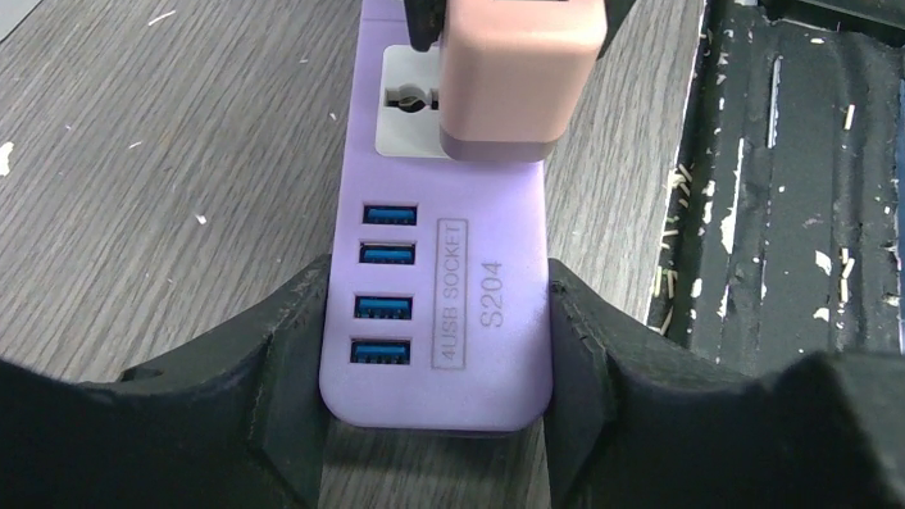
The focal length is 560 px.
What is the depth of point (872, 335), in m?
0.153
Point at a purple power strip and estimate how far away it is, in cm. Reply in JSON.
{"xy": [435, 355], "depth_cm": 11.5}
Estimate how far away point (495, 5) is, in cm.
8.9
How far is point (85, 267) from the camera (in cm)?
14.9
